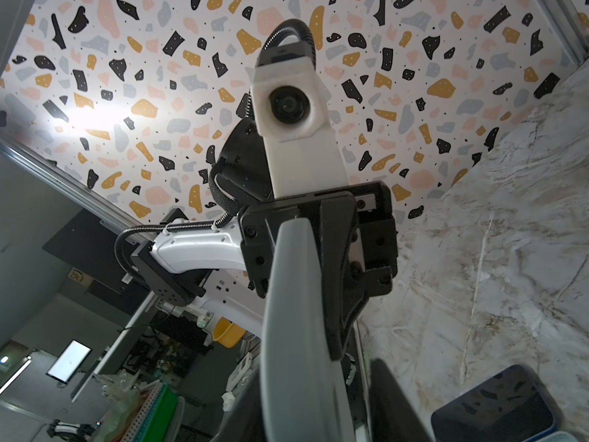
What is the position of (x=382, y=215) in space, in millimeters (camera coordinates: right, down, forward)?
(57, -3, 179)

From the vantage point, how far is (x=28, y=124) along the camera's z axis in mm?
751

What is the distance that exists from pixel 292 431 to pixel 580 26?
857 millimetres

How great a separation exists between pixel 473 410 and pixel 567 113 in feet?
1.724

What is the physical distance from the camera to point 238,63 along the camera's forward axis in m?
0.661

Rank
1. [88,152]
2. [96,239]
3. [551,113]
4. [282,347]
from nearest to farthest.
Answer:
1. [282,347]
2. [551,113]
3. [88,152]
4. [96,239]

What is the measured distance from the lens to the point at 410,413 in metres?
0.069

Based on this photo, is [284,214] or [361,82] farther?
[361,82]

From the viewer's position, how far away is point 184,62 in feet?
2.203

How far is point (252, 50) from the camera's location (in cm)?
64.6

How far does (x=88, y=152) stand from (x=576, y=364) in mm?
1008

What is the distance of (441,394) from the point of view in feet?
1.338

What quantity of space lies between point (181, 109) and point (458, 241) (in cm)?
68.4

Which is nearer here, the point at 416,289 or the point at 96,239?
the point at 416,289

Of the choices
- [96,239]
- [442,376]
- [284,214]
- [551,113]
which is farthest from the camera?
[96,239]

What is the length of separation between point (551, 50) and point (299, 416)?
85.6 centimetres

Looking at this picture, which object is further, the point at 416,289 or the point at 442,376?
the point at 416,289

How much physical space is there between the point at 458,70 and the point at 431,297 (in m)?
0.481

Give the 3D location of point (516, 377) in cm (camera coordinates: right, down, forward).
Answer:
(27.6, 18.1, 33.5)

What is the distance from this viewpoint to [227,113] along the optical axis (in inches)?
27.85

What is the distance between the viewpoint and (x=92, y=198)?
792mm

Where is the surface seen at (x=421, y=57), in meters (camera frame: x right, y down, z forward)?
(0.288, -0.346, 0.608)

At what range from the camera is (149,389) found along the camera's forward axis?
57.10 inches
